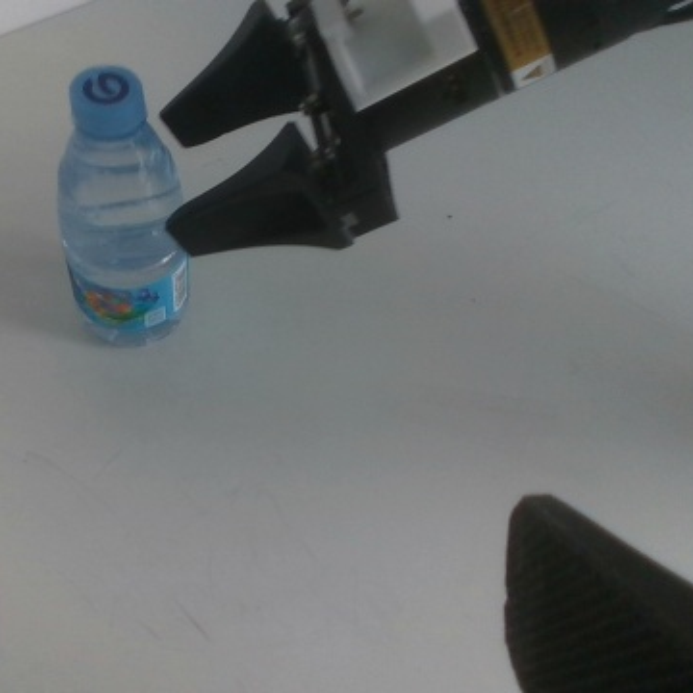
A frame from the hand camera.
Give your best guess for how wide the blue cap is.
About 3.1 cm across.

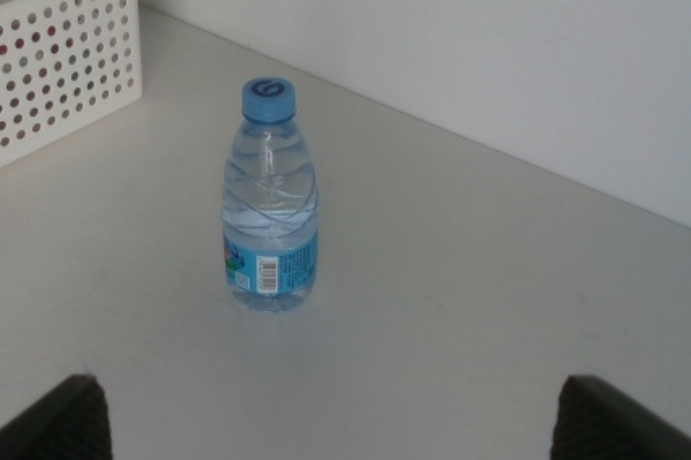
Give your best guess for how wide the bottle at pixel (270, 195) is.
About 6.0 cm across.

